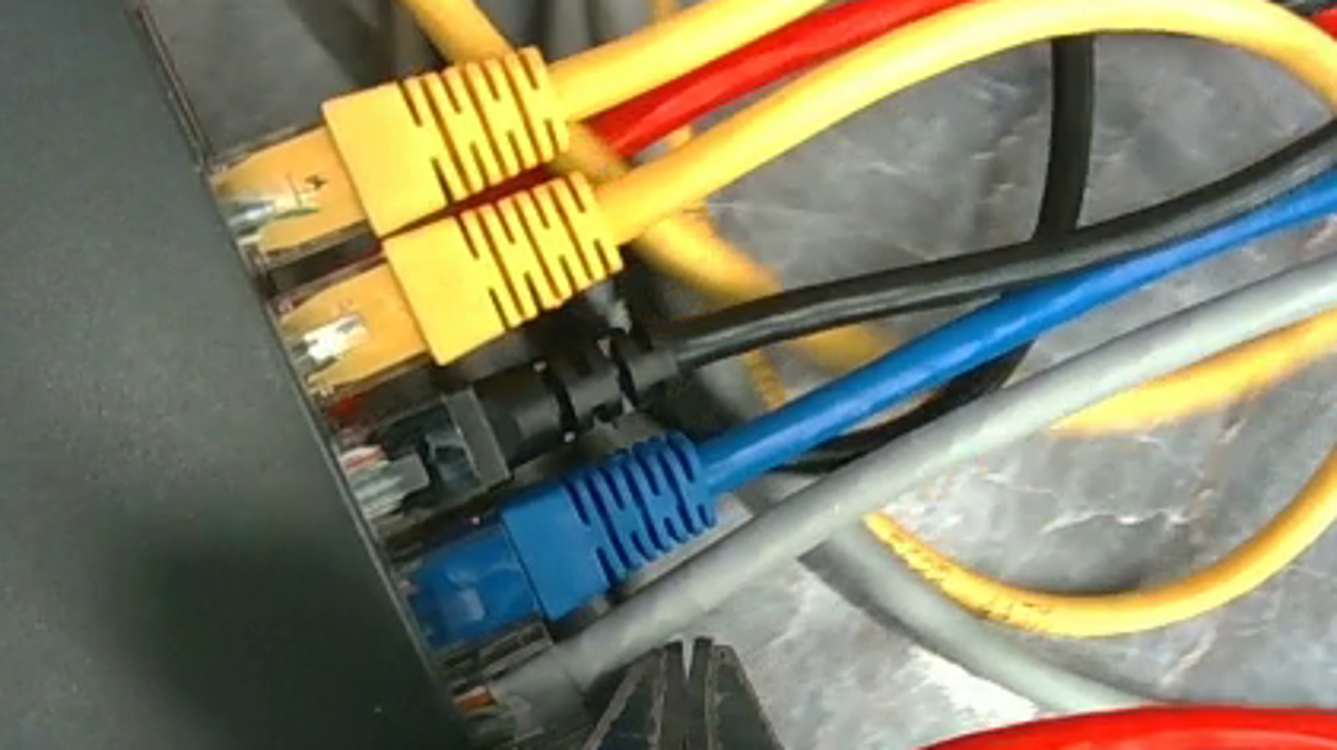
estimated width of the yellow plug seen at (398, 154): 1.3cm.
